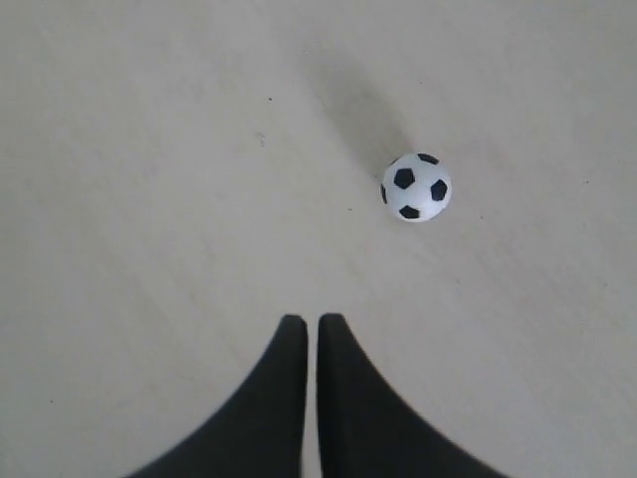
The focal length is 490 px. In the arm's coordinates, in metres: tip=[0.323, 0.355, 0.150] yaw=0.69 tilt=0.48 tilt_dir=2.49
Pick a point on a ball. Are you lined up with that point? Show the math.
Ball: at (416, 183)
Where the gripper would land: (342, 306)
Offset right in the picture: about 0.037 m
Offset up in the picture: about 0.061 m
Picture right, in the arm's axes = (cos(yaw), sin(yaw)) = (cos(0.69), sin(0.69)) = (0.771, 0.637)
Picture up, in the arm's axes = (-sin(yaw), cos(yaw)) = (-0.637, 0.771)
Move = offset right * picture right + offset up * picture up = 0.037 * (0.771, 0.637) + 0.061 * (-0.637, 0.771) = (-0.010, 0.071) m
Target = tip + move = (0.323, 0.355) + (-0.010, 0.071) = (0.313, 0.426) m
Length of the move = sqrt((-0.010)^2 + 0.071^2) = 0.072 m
Lined up (within 0.02 m)? 0.072 >= 0.02, so no
